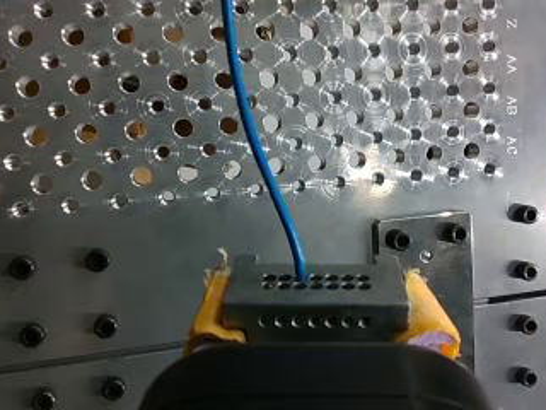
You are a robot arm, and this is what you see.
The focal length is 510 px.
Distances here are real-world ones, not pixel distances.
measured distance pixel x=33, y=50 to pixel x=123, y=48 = 3.5 cm
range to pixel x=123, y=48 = 22.4 cm
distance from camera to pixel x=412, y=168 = 25.0 cm
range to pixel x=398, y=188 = 25.1 cm
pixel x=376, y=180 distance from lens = 25.0 cm
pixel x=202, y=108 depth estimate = 23.5 cm
